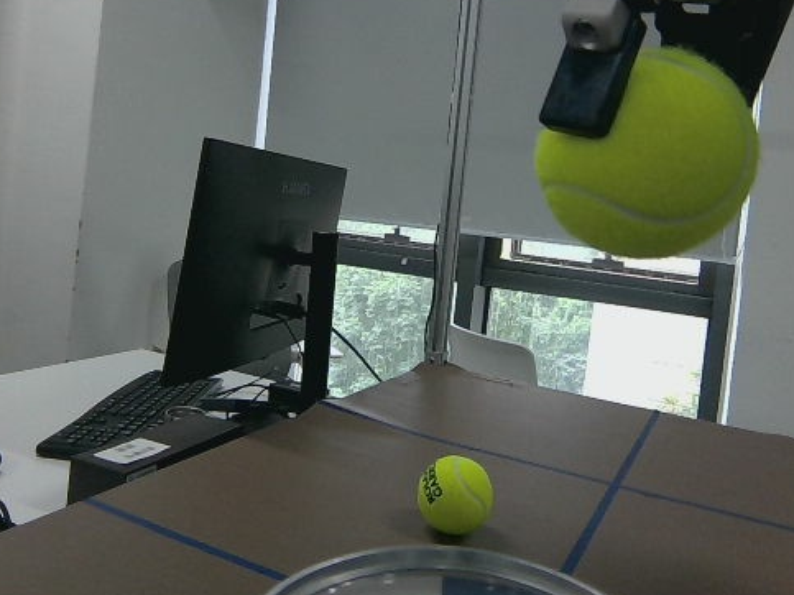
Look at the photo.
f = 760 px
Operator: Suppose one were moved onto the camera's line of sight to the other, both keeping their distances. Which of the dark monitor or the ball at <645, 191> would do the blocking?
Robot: the ball
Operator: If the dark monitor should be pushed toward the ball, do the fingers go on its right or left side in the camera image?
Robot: left
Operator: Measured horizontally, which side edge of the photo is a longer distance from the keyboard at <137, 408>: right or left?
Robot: right
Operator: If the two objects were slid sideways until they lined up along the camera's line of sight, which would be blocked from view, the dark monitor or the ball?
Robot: the dark monitor
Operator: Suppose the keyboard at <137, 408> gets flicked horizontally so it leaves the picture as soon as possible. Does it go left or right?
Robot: left
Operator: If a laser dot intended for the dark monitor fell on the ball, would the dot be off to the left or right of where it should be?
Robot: right
